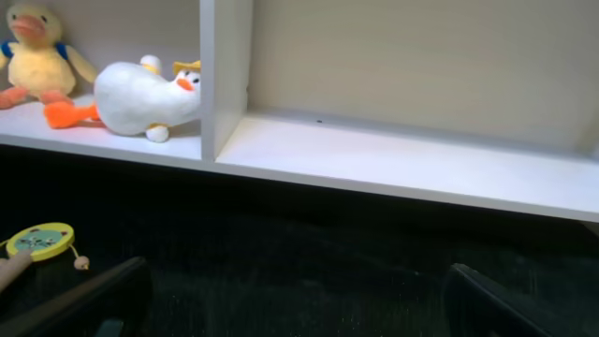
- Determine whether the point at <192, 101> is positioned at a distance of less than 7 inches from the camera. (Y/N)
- N
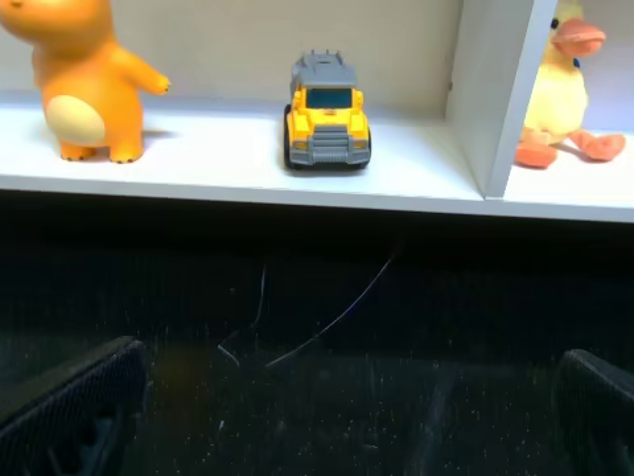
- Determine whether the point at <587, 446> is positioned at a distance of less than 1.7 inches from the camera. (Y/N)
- N
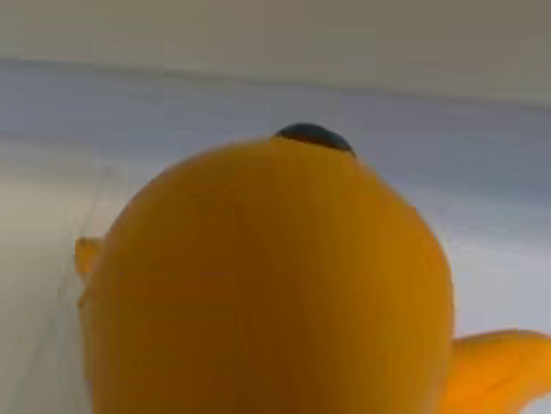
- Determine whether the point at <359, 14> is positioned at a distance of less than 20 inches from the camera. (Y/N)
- Y
